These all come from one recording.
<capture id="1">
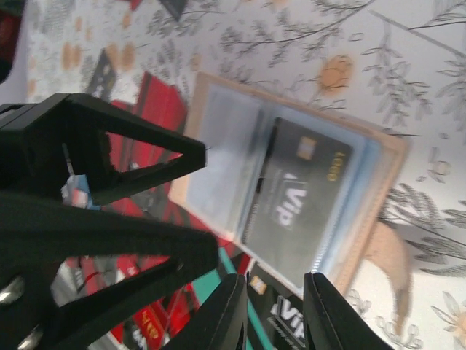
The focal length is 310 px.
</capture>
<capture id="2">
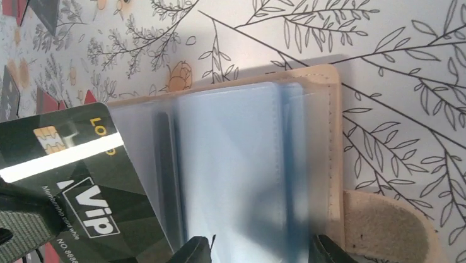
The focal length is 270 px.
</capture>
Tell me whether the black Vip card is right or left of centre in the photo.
left
